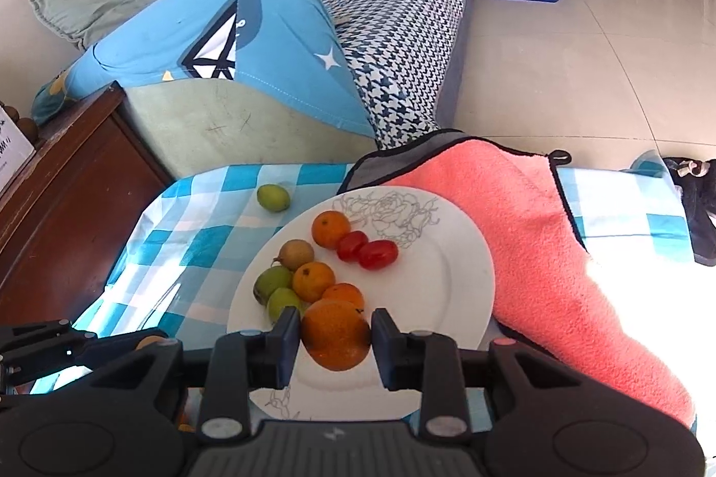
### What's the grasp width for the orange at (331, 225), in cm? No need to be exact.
Approximately 3 cm.

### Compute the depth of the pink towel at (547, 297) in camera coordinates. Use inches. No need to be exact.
Approximately 8 in.

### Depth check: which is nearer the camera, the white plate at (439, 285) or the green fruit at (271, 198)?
The white plate.

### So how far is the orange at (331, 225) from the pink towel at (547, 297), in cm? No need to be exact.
Approximately 17 cm.

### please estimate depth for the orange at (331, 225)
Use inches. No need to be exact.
Approximately 12 in.

